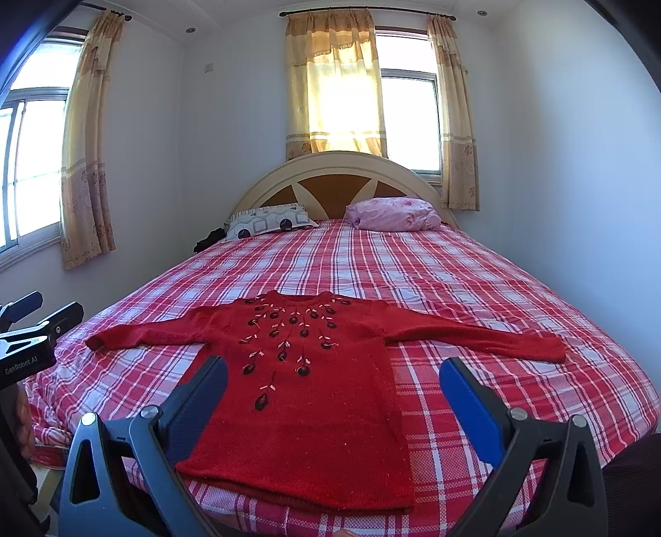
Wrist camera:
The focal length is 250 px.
(1) How far is pixel (500, 195) from where the picture was taken?
Solution: It's roughly 174 cm from the lens.
(2) What is the direct line distance between pixel (500, 195) and pixel (212, 214)?
Solution: About 257 cm.
(3) Say the depth of pixel (212, 214).
Solution: Looks like 207 cm.
(4) Figure out the depth difference between pixel (181, 179) and the closer pixel (259, 224)
Solution: Depth difference is 42 cm.
(5) Roughly how far is pixel (341, 84) from pixel (259, 224) in the actual scene?
Solution: It's about 133 cm.
(6) Find the depth of pixel (431, 248).
Solution: It's roughly 112 cm from the lens.
(7) Estimate the distance that separates pixel (431, 248) and pixel (474, 110).
Solution: I get 153 cm.
(8) how far away is pixel (341, 84) from the camera in this shot
Solution: Looks like 156 cm.
